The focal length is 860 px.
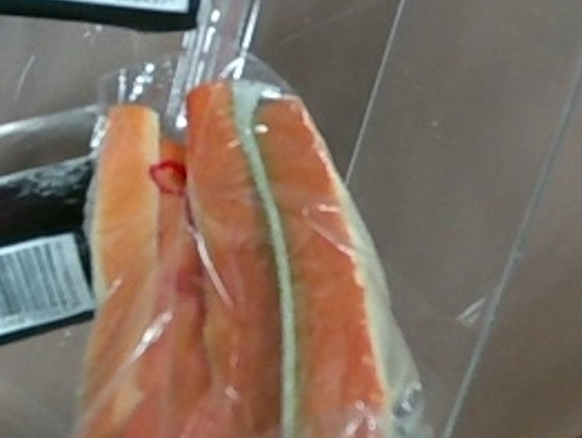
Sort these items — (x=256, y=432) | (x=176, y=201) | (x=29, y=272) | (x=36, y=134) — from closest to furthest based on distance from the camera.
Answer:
(x=256, y=432) → (x=176, y=201) → (x=29, y=272) → (x=36, y=134)

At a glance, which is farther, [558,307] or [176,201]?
[558,307]

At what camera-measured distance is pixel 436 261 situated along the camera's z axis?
1.192 ft

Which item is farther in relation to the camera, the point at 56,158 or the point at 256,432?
the point at 56,158

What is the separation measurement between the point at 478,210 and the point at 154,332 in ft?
0.818

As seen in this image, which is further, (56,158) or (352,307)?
(56,158)

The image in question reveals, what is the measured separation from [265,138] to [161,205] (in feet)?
0.072

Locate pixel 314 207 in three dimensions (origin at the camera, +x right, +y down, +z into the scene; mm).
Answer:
(4, -2, 139)

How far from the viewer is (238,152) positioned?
0.151 m

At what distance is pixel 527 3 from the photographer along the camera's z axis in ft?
1.070

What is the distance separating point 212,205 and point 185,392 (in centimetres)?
3.5

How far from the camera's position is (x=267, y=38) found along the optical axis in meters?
0.323

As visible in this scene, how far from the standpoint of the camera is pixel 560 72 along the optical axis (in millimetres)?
337

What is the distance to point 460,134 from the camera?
344mm

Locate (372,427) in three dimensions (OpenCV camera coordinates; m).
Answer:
(0.010, 0.026, 0.111)

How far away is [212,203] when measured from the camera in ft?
0.471

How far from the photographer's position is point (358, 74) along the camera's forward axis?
1.087 ft

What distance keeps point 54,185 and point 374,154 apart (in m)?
0.160

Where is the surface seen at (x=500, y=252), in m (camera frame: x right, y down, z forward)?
(0.090, 0.014, 0.365)

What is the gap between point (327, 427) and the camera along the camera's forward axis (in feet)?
0.363

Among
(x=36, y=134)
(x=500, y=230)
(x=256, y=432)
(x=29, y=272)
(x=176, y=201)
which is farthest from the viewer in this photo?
(x=500, y=230)

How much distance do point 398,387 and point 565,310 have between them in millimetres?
281

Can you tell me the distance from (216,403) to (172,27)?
0.302ft
